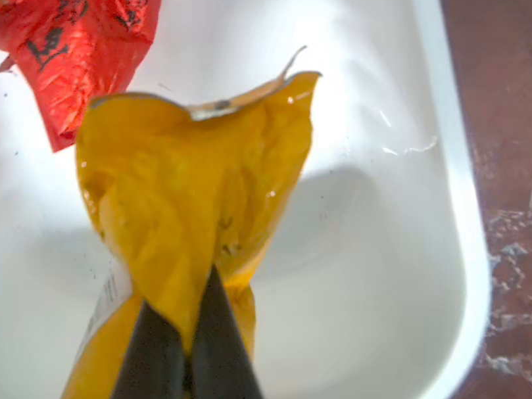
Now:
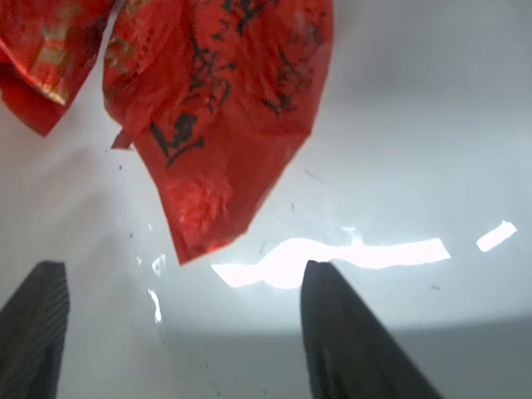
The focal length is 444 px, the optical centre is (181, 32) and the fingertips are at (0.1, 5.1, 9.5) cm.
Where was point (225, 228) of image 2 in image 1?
[87, 116]
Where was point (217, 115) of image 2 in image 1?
[78, 26]
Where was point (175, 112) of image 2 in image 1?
[46, 28]
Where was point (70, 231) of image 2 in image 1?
out of view
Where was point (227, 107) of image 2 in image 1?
[86, 20]
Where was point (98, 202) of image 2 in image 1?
out of view
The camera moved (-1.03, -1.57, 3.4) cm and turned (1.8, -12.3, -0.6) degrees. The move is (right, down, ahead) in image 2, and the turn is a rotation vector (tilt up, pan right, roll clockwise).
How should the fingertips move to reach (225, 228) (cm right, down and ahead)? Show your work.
In image 1: (87, 116)
Lens distortion: small
Without the rotation = (87, 116) rotated by (-1.8, 12.3, 0.6) degrees = (182, 128)
Parallax in y = 128 - 228 = -100 px
Pixels from centre = 128 - 32 = 96 px
Depth = (focal length * move down - pixels from centre * move ahead) / parallax = (444 * (-1.57) - 96 * 3.4) / (-100) = (-697.08 - 326.4) / (-100) = -1023.48 / (-100) = 10.2 cm
Right of the camera ~ 1.0 cm
Down from the camera ~ 4.2 cm
From the fingertips = (right, down, depth) - fingertips = (1.0, 4.2, 10.2) - (0.1, 5.1, 9.5) = (0.9, -0.9, 0.7) cm
Between the fingers? maybe
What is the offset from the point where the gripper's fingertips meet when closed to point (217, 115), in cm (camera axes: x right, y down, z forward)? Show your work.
In image 1: (78, 26)
Lens distortion: small, but non-square pixels can throw off triangulation
Depth by eye ~ 10.6 cm
Right of the camera ~ 0.9 cm
Down from the camera ~ 1.8 cm
From the fingertips = (right, down, depth) - fingertips = (0.9, 1.8, 10.6) - (0.1, 5.1, 9.5) = (0.8, -3.3, 1.1) cm
Between the fingers? no
